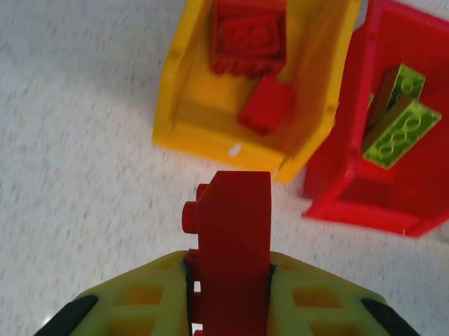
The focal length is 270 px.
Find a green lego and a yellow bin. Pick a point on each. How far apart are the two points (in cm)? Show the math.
Green lego: at (409, 119), depth: about 23.9 cm
Yellow bin: at (200, 103), depth: about 24.9 cm
Gap in the image plane: about 18.6 cm
Depth gap = 24.9 - 23.9 = 1.0 cm
Straight-line distance = sqrt(gap in the image plane^2 + depth gap^2) = sqrt(18.6^2 + 1.0^2) = 18.6 cm
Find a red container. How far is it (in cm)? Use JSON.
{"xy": [403, 199], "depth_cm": 26.9}
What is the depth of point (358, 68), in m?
0.204
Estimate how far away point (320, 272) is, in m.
0.074
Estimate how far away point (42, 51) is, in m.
0.228
